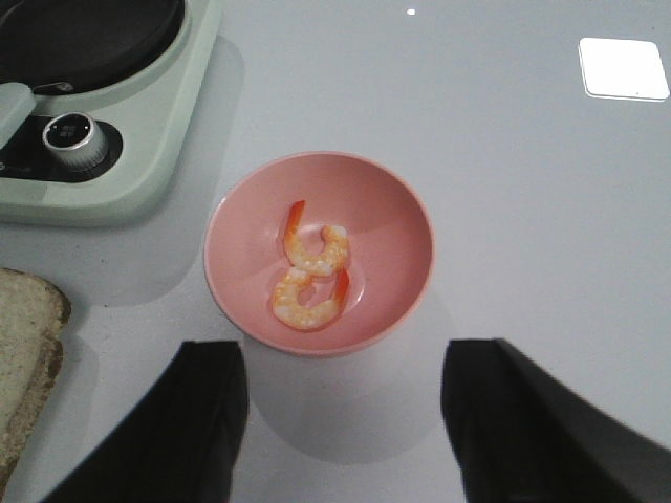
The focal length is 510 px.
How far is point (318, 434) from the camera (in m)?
0.308
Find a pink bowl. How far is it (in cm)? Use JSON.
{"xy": [348, 191], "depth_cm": 34.9}
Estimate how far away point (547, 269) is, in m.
0.358
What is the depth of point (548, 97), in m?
0.438
